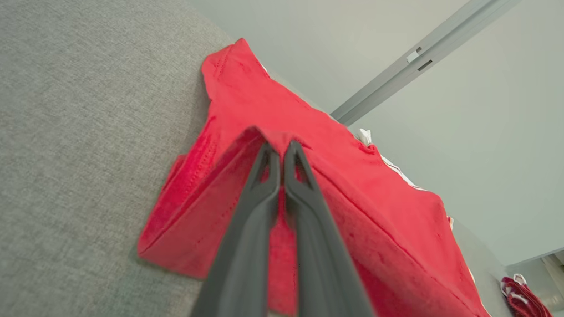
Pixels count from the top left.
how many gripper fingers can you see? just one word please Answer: two
How far does the camera sit from the spot at pixel (510, 83) (inches)? Answer: 24.9
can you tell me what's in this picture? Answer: a gripper with dark jaws is pinching a red piece of fabric that's spread over a grey surface next to a pale wall or panel.
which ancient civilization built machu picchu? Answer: the inca built machu picchu.
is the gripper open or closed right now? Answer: it's closed, or very nearly, with the fabric pinched at its tips.
